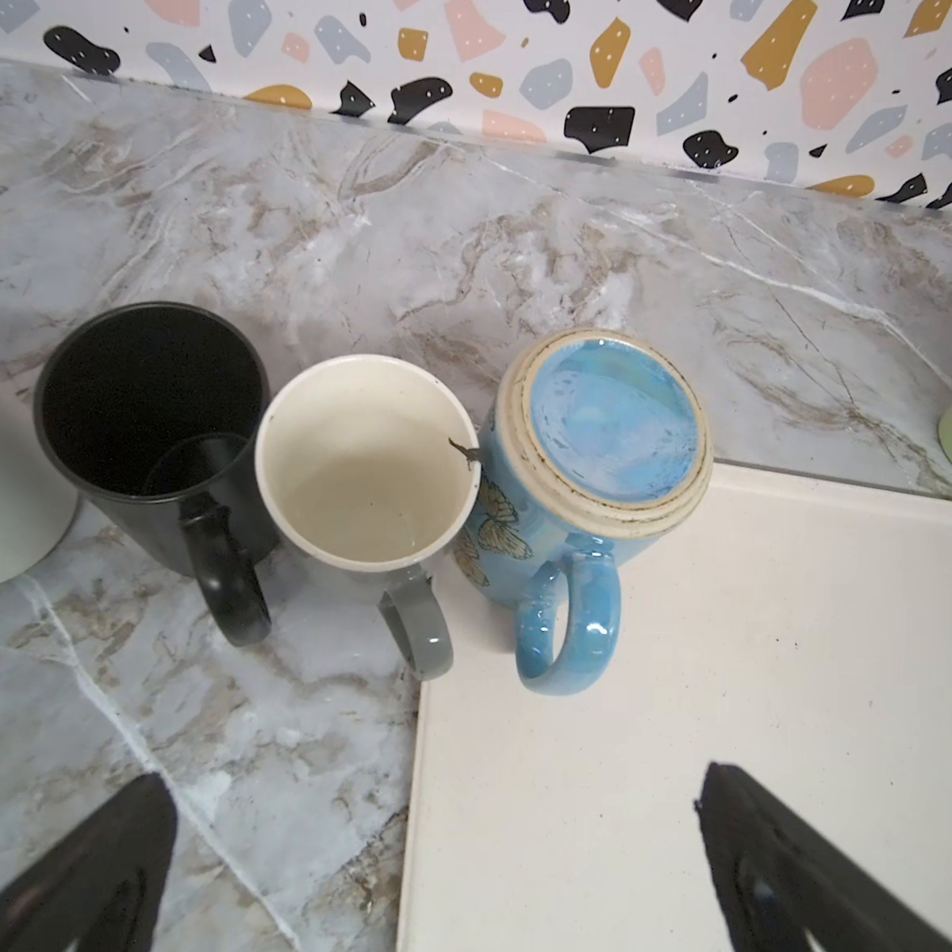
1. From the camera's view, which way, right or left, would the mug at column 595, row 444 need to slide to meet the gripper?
left
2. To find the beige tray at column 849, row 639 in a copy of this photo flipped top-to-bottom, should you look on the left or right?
right
